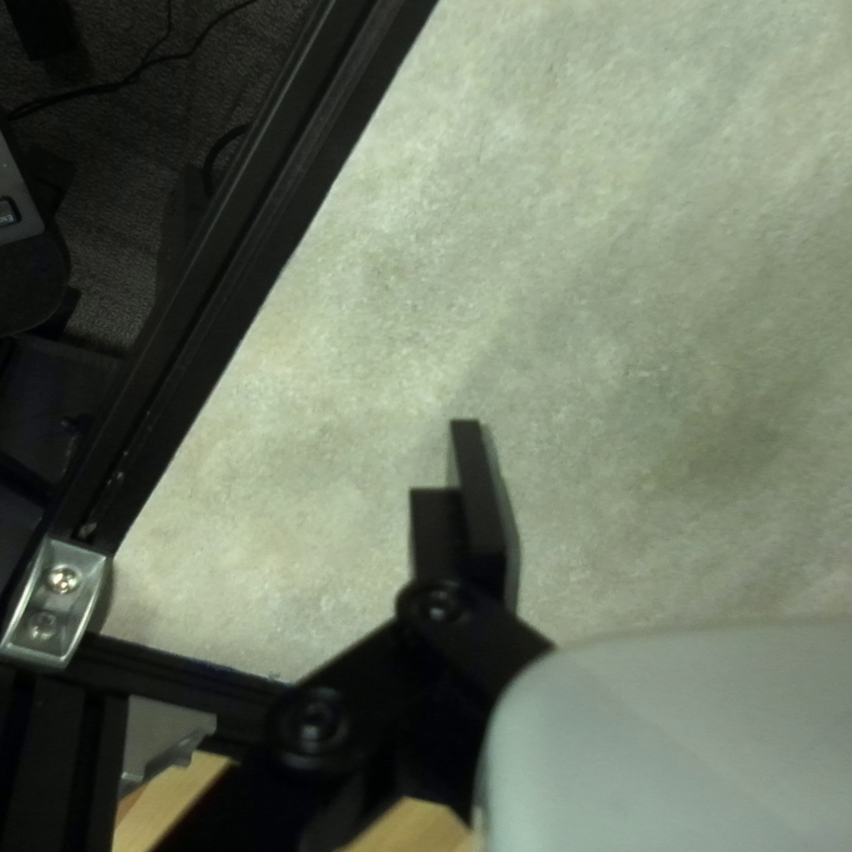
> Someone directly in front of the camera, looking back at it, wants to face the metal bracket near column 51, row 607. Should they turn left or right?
Right.
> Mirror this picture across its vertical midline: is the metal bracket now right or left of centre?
Right.
